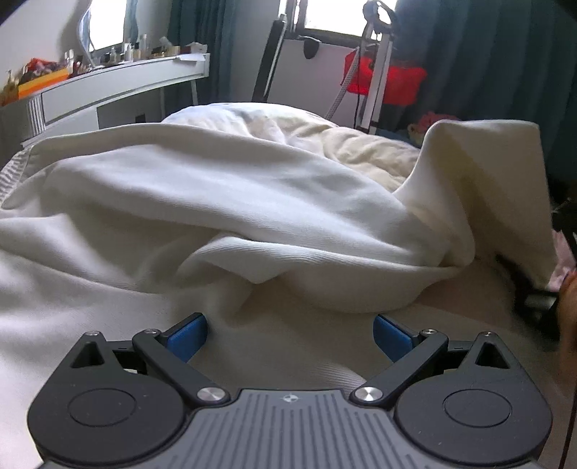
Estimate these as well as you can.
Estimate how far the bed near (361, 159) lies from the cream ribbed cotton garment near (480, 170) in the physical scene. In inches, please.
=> around 9.1 inches
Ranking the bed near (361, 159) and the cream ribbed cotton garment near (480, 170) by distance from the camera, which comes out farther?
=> the bed
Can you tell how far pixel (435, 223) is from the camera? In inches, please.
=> around 7.7 inches
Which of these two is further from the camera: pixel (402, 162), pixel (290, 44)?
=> pixel (290, 44)
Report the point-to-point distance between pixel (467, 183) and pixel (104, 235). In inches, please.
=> around 11.9 inches
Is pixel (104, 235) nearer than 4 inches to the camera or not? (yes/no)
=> no
